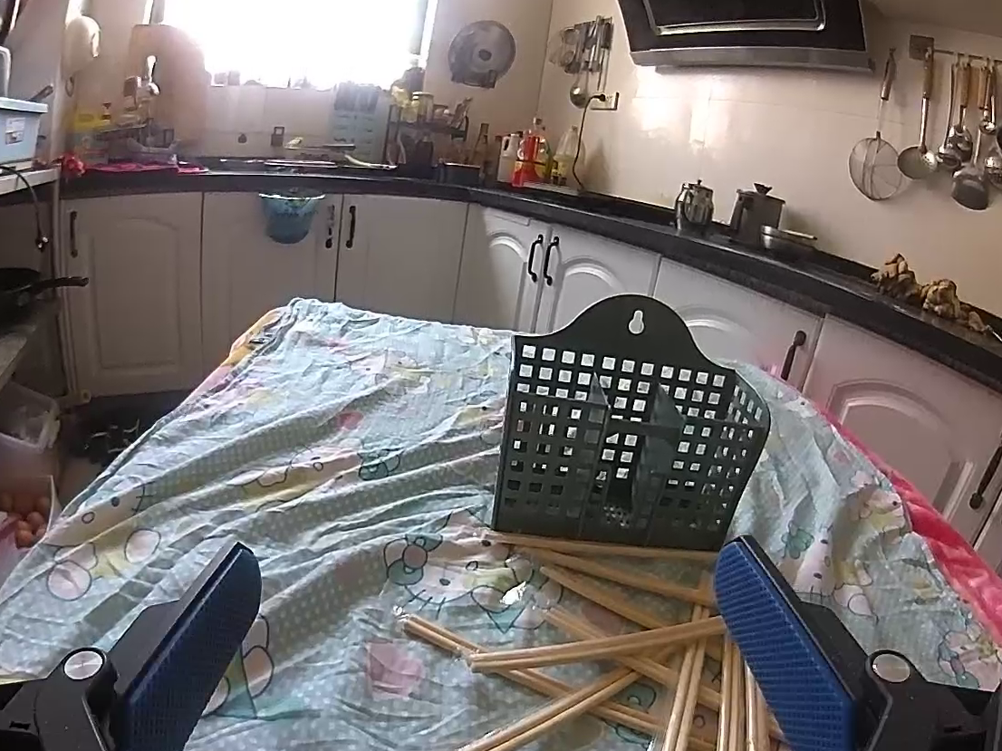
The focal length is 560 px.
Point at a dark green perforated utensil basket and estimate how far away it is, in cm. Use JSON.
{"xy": [633, 441], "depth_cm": 35.3}
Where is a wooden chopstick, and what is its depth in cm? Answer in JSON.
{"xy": [659, 638], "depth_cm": 27.4}
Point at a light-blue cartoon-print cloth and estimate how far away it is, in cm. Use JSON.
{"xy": [346, 446], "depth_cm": 45.7}
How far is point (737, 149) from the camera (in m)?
1.420
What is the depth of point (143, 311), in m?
1.352
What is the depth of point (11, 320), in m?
0.960
